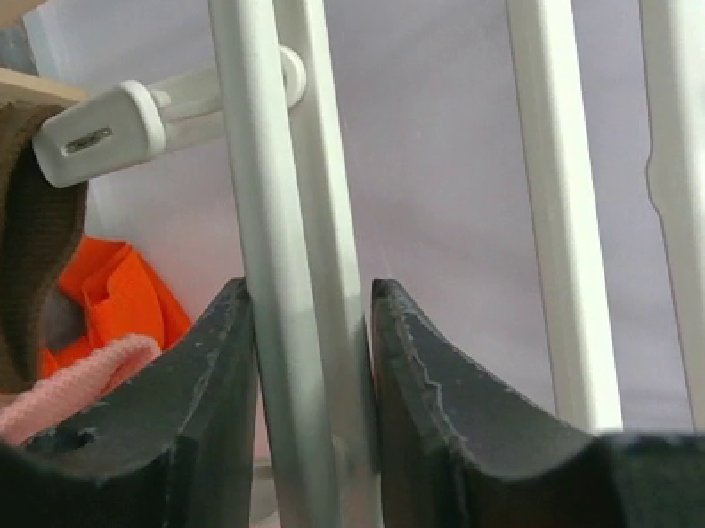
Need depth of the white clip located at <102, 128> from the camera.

14.9 cm.

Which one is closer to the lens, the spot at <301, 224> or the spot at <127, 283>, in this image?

The spot at <301, 224>.

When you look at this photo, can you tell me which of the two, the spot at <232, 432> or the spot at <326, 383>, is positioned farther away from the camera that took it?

The spot at <326, 383>.

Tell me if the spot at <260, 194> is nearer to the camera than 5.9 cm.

No.

